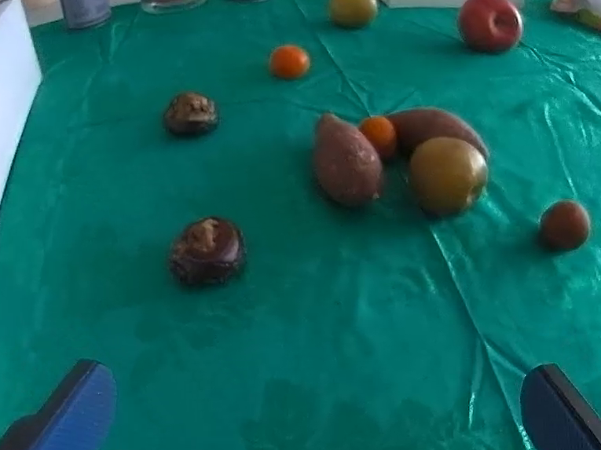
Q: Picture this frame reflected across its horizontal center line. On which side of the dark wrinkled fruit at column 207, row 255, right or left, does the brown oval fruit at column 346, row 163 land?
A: right
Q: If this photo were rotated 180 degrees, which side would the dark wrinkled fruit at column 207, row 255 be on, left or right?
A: right
